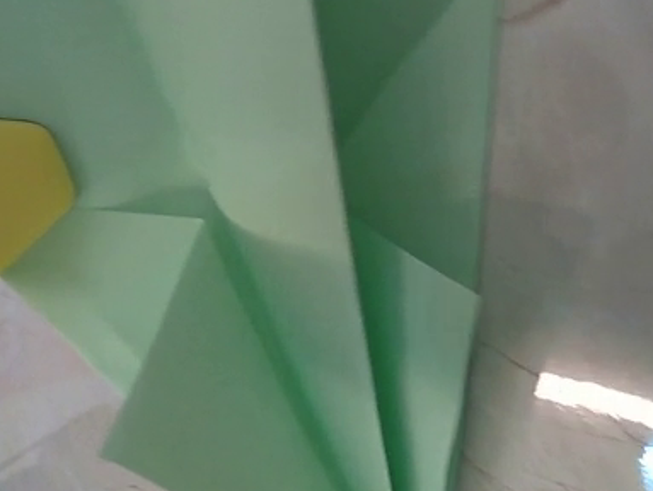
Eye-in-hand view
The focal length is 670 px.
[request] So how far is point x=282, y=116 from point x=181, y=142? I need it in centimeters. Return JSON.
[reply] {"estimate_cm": 2.1}
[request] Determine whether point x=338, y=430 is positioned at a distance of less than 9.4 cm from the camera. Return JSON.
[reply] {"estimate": false}
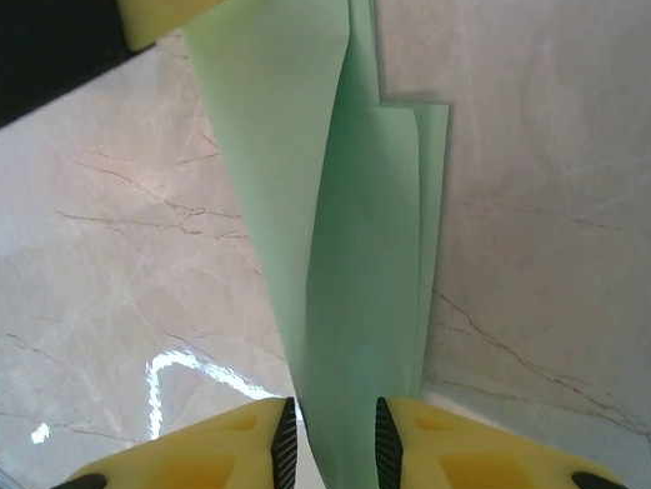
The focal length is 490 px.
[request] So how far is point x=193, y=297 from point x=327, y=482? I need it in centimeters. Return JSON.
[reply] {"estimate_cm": 5.9}
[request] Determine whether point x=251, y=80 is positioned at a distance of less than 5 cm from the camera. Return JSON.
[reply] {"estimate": false}
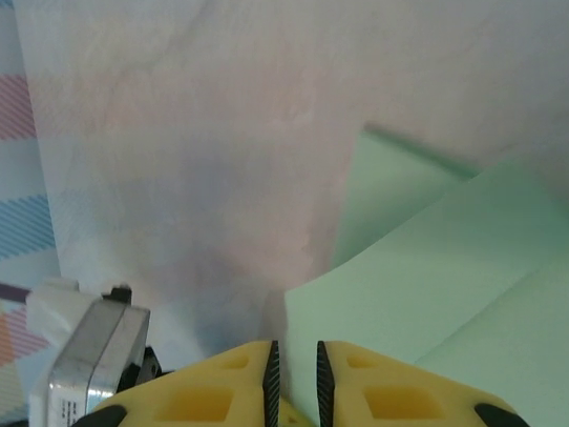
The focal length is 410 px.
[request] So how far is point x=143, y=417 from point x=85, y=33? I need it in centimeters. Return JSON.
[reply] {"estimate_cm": 35.9}
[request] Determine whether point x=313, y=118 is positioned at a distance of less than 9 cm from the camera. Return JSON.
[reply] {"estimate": false}
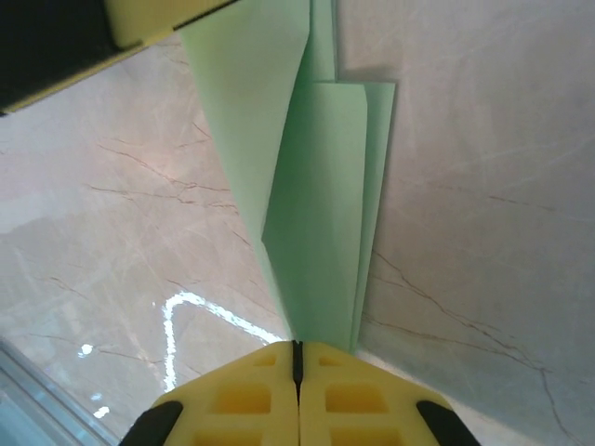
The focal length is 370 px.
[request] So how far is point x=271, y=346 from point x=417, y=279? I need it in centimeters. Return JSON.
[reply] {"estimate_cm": 3.8}
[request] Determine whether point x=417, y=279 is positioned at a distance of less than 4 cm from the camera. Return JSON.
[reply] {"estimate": false}
